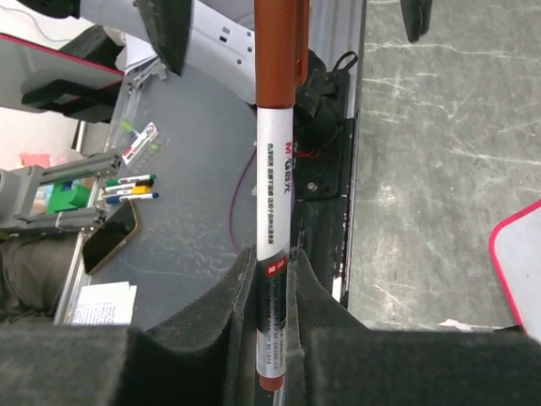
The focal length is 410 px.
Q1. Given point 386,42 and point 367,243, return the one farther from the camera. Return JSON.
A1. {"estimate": "point 386,42"}

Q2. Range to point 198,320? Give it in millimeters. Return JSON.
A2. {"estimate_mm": 82}

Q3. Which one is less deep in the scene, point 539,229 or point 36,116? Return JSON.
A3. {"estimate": "point 539,229"}

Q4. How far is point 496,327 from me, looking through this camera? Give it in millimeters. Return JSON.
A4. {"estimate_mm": 378}

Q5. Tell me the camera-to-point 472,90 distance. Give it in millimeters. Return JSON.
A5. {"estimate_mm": 476}

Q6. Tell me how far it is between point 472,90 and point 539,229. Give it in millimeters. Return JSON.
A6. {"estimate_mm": 208}

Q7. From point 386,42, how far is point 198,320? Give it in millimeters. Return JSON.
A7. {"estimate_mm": 582}

